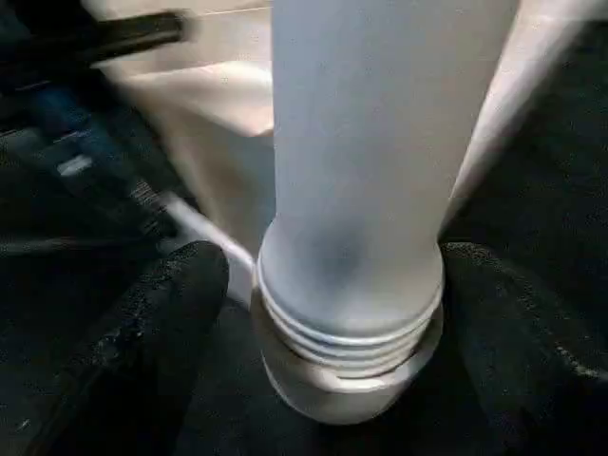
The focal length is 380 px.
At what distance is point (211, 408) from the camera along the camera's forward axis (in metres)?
0.162

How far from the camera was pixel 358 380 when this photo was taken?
88 mm

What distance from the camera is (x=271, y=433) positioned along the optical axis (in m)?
0.155

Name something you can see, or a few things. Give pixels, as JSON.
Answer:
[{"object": "white tapered tube leg", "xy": [367, 190]}]
